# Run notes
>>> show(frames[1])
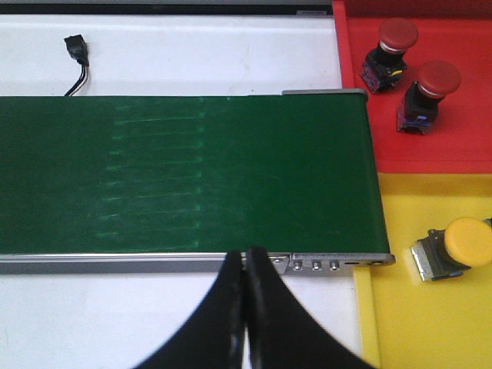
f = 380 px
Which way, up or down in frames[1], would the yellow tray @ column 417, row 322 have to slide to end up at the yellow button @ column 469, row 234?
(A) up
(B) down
A
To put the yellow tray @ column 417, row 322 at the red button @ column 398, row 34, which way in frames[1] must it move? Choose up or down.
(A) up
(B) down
A
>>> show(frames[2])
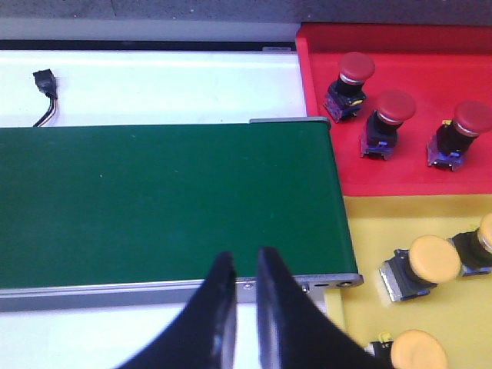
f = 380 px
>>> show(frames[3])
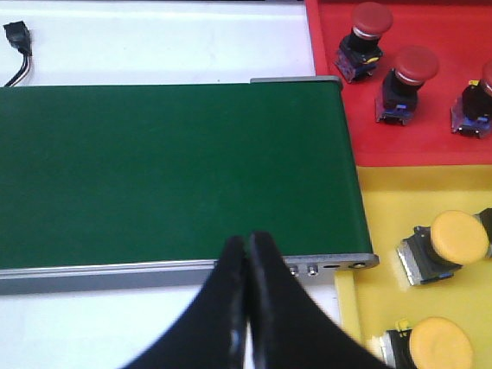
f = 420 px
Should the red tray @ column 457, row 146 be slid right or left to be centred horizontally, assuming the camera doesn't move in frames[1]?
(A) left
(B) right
A
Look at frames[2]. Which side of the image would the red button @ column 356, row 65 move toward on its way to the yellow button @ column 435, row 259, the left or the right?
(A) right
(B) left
A
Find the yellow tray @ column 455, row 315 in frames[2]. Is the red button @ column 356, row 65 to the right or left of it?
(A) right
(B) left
B
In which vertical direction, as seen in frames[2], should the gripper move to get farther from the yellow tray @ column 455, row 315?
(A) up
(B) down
A
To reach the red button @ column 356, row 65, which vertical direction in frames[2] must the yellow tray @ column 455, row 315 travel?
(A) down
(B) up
B
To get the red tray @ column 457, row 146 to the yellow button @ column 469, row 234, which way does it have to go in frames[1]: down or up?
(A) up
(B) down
B
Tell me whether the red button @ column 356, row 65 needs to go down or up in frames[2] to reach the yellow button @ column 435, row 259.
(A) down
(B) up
A
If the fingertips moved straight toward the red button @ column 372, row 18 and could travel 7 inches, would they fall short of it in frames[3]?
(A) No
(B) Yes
B
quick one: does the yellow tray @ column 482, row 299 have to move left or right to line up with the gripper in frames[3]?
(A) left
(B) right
A
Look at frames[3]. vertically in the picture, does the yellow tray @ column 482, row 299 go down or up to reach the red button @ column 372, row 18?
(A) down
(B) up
B
